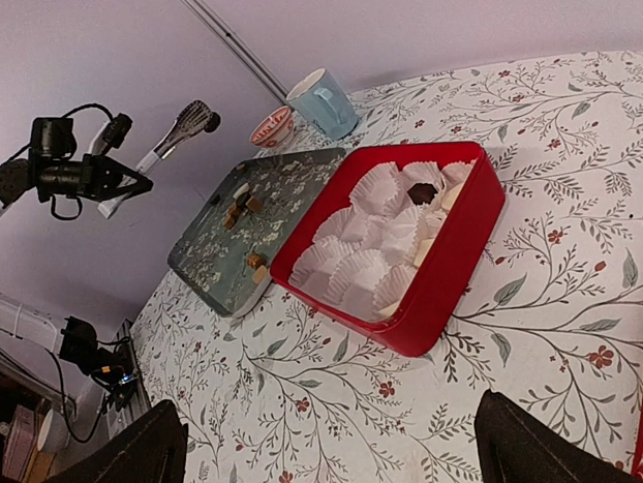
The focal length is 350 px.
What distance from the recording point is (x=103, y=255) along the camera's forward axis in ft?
2.415

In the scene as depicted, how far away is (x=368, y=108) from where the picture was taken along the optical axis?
604mm

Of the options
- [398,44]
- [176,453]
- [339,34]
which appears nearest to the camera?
[176,453]

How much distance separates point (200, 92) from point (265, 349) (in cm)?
69.6

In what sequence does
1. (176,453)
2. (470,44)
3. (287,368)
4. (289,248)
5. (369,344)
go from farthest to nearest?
(470,44)
(289,248)
(287,368)
(369,344)
(176,453)

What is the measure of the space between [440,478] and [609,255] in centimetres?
19.5

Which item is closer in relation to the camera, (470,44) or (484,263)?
(484,263)

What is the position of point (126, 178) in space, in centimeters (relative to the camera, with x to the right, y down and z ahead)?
(-30.1, -9.7, 48.3)

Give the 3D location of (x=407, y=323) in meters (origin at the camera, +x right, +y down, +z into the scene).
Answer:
(0.059, 0.056, 0.234)

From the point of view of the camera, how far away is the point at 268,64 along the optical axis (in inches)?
33.13

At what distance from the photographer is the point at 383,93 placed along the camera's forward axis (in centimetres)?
60.4

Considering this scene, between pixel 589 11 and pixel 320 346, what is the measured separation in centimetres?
51.2

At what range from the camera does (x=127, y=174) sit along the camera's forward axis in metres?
0.477

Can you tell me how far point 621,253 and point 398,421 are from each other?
0.680ft

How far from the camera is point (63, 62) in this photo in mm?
592

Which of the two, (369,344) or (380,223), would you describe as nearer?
(369,344)

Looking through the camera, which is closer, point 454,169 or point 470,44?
point 454,169

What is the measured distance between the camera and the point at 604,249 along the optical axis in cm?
20.1

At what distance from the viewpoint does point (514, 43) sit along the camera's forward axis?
1.321ft

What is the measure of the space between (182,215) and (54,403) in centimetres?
64.0

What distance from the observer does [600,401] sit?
0.150m

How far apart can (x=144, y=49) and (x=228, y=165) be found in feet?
1.254

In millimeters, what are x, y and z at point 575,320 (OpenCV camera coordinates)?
(171, 53, 192)
